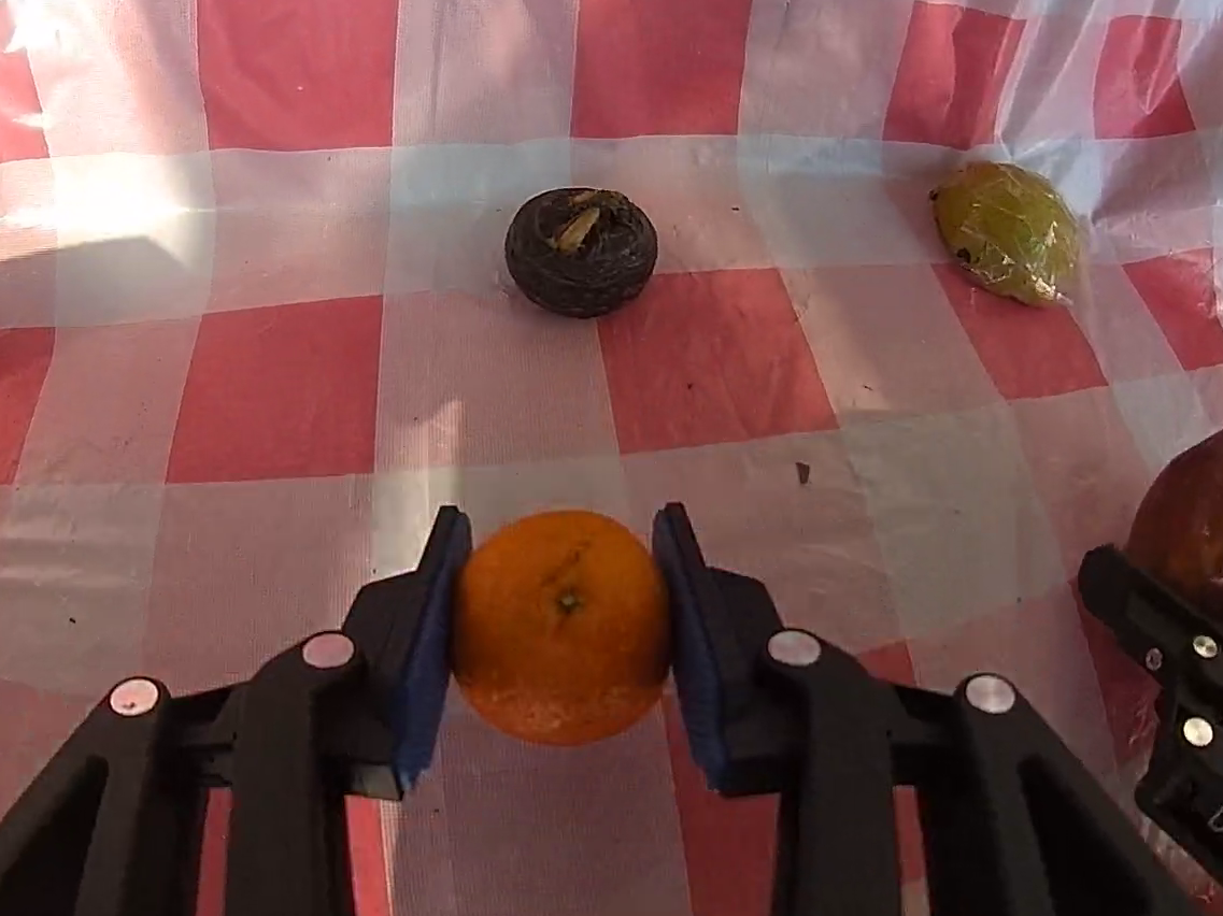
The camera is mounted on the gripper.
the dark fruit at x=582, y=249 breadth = 3.9 cm
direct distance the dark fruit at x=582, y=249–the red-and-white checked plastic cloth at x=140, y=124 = 13.5 cm
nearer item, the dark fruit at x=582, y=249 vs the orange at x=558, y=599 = the orange
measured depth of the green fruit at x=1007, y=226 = 18.1 cm
